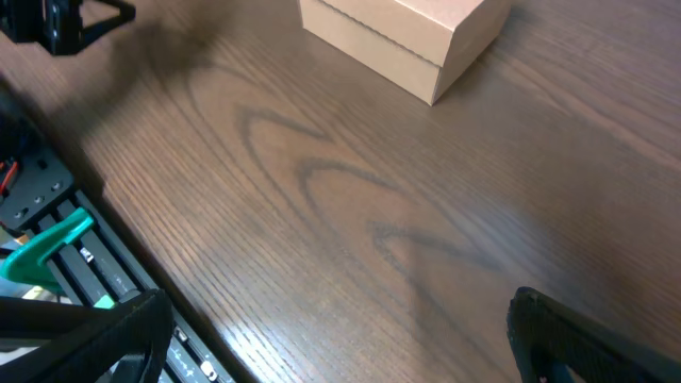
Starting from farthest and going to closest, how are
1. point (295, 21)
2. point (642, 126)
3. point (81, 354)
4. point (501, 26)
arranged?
point (295, 21), point (501, 26), point (642, 126), point (81, 354)

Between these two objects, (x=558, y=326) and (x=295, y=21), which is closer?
(x=558, y=326)

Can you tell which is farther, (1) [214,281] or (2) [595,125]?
(2) [595,125]

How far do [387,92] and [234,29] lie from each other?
0.217 metres

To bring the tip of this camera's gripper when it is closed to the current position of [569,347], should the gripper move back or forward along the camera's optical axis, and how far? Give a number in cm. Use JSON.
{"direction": "back", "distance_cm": 2.3}

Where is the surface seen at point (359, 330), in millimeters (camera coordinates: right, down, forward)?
(18, 115, 283)

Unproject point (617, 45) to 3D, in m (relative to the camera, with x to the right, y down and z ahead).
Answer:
(0.314, -0.162, 0.382)

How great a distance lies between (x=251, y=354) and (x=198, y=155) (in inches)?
8.05

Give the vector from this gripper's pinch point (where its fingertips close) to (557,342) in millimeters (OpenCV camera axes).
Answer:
(49, -1, -19)

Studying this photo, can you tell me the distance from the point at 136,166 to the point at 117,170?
21 millimetres

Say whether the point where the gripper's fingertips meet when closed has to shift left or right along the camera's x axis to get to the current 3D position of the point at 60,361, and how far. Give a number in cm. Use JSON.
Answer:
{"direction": "left", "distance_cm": 4.8}

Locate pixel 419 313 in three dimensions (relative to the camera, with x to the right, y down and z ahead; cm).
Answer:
(6.8, 10.2, 28.4)

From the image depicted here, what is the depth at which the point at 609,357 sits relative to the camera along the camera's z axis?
0.202 feet

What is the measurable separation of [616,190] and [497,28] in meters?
0.203

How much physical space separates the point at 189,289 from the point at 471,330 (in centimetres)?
24.3

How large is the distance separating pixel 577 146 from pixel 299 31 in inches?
13.15

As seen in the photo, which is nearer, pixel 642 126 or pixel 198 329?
pixel 198 329

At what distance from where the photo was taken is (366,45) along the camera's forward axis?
14.28 inches

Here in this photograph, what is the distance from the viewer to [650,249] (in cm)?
29.1

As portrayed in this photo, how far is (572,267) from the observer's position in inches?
11.39

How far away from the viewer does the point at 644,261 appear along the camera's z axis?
0.287m

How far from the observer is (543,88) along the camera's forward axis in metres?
0.365

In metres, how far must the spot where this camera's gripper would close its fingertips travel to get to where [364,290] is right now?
0.208

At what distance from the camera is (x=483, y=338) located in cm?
27.3

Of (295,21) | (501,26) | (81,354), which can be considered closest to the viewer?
(81,354)

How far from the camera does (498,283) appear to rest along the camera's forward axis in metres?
0.289

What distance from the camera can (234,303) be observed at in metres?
0.299
